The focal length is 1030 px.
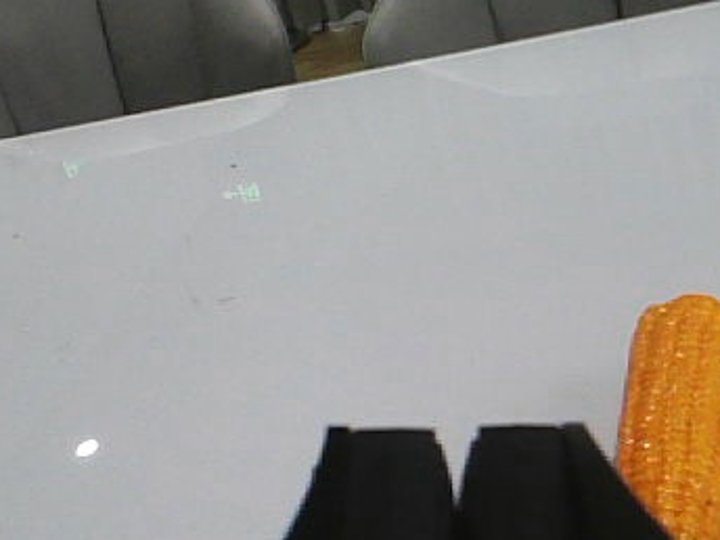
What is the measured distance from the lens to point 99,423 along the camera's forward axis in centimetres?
51.3

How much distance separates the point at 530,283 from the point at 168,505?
0.204 meters

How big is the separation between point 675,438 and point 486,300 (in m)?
0.193

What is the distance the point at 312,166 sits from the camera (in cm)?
74.8

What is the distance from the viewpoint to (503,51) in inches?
34.25

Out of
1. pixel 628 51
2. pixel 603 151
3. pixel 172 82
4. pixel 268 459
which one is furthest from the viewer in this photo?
pixel 172 82

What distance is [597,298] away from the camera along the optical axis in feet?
1.610

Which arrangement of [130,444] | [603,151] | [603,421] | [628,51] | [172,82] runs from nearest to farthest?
1. [603,421]
2. [130,444]
3. [603,151]
4. [628,51]
5. [172,82]

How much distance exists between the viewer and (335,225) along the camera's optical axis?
64.6cm

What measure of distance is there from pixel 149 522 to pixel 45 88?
3.134 ft

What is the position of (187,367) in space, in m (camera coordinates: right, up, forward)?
(-0.088, -0.049, 0.539)

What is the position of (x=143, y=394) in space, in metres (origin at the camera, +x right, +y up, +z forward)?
(-0.107, -0.062, 0.528)

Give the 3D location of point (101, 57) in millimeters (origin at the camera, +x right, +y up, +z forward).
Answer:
(-316, 261, 1288)

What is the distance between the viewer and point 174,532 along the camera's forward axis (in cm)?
42.3

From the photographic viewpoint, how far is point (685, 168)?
0.587 meters

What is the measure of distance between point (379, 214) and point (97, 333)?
180mm

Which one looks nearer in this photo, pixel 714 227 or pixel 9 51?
pixel 714 227

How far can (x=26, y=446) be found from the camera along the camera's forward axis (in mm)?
513

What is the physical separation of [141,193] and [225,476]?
0.390m

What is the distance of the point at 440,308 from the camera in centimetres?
52.1

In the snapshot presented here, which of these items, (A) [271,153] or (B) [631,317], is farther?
(A) [271,153]

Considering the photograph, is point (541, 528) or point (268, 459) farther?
point (268, 459)

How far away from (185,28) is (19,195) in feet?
1.391
